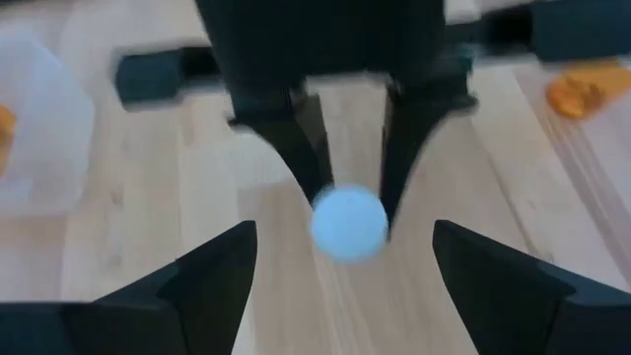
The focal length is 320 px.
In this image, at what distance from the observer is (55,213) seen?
253mm

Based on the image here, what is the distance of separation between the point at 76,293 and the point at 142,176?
0.315ft

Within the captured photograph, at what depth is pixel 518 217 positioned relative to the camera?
216 millimetres

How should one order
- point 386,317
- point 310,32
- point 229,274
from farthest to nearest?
1. point 386,317
2. point 229,274
3. point 310,32

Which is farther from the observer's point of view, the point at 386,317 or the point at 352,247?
the point at 386,317

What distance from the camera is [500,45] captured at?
0.11 metres

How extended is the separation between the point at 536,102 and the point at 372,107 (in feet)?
0.41

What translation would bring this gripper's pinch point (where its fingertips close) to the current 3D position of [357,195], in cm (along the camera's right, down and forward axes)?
(0.4, -1.4, 0.2)

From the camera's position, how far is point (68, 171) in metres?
0.24

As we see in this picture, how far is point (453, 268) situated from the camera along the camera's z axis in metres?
0.09

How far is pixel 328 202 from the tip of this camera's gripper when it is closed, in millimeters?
13

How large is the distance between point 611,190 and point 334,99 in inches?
8.12

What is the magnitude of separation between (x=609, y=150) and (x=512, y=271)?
23.0cm

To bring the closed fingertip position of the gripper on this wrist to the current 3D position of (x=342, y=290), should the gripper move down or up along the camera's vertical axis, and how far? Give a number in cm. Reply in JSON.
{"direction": "down", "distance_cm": 5.4}

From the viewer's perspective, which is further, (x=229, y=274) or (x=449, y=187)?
(x=449, y=187)

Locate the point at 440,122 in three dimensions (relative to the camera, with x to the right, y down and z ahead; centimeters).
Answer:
(4.4, -2.1, 11.6)

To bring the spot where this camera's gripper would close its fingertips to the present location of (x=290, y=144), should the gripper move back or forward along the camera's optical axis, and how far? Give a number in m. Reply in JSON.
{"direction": "forward", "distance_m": 0.021}

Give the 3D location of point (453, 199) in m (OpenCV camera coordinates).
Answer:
(0.095, 0.014, 0.225)

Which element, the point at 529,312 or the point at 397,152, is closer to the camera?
the point at 529,312

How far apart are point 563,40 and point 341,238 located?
0.09 meters

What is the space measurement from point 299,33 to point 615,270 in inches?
9.78

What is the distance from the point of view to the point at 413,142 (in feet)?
0.41

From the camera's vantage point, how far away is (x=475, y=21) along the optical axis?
11.4 centimetres

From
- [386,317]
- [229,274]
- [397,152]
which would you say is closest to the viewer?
[229,274]

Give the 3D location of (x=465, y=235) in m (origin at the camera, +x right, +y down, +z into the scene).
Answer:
(0.043, 0.016, 0.091)

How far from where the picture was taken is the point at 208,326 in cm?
7.1

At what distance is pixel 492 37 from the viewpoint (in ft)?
0.37
